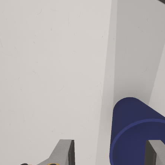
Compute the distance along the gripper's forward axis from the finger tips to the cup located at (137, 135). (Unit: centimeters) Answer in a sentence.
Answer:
Moving straight along its axis, the tool tip reaches the level of the cup located at (137, 135) after 12.0cm.
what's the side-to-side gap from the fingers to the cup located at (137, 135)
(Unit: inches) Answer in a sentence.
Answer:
The side-to-side move that centers the gripper on the cup located at (137, 135) is 2.3in to the right.
